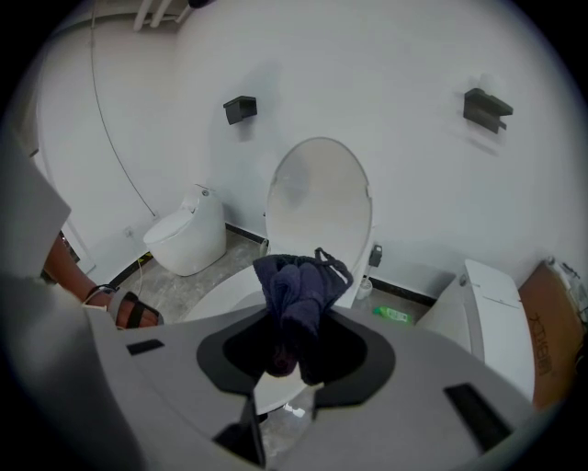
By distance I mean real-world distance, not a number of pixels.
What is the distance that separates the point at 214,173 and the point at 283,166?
109.2 cm

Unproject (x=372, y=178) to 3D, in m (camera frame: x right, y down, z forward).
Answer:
(0.334, -0.254, 0.540)

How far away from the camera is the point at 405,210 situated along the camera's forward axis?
0.52 metres

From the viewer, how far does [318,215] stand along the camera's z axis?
41.7 cm

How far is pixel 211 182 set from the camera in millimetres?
1226

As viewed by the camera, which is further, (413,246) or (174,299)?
(174,299)

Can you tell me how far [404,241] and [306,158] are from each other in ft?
2.03

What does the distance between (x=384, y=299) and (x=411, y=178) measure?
72.9 centimetres

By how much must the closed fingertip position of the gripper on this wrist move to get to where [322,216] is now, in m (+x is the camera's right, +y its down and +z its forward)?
(0.084, -0.114, 0.305)

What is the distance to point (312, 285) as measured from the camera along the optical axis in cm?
8.8

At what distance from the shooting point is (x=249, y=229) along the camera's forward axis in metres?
1.27

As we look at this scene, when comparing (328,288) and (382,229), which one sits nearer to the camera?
(328,288)

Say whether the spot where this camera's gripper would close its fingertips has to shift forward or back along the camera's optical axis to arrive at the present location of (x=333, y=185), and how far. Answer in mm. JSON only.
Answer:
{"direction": "forward", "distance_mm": 250}

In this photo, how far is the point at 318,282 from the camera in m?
0.09

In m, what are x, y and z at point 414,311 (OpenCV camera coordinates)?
(0.758, 0.478, 0.664)

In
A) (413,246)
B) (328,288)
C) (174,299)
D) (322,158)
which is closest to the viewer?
(328,288)

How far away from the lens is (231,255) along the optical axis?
1186 millimetres

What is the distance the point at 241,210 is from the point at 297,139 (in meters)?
0.80

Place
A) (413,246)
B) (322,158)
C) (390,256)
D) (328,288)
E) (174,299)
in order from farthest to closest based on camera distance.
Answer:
(174,299), (390,256), (413,246), (322,158), (328,288)

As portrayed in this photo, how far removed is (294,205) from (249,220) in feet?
2.83

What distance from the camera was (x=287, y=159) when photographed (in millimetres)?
383

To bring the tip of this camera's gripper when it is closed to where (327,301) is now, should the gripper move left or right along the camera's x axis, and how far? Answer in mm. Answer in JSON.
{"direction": "right", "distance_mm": 27}

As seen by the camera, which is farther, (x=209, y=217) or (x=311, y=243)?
(x=209, y=217)

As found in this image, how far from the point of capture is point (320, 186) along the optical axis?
376 millimetres

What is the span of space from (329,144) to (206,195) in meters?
0.93

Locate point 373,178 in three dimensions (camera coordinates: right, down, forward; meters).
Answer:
(0.337, -0.257, 0.536)

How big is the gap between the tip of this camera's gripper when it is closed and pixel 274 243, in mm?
440
